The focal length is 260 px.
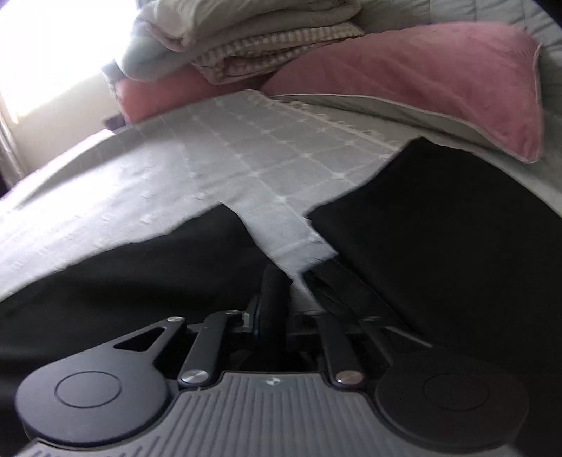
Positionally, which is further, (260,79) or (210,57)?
(260,79)

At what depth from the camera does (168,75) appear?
1.811 ft

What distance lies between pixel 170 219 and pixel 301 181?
14.9cm

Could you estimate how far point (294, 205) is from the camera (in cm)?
24.7

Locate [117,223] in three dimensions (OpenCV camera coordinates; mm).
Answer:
(-198, -20, 295)

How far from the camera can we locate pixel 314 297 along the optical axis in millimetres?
149

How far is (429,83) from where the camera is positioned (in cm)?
29.6

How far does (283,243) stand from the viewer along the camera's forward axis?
0.691 ft

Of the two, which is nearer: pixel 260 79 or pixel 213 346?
pixel 213 346

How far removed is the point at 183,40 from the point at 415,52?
435 mm

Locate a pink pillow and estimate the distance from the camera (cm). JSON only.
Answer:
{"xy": [421, 70], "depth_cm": 30.7}

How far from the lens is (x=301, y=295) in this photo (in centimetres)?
15.3

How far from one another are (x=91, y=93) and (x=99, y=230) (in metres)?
2.201

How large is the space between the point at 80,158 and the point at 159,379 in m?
0.782

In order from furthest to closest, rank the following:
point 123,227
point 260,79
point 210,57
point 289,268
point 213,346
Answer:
point 260,79 > point 210,57 > point 123,227 > point 289,268 > point 213,346

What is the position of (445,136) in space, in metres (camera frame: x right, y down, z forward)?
(0.263, -0.154, 0.308)

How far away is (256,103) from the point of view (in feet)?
1.808

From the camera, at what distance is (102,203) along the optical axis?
35.9cm
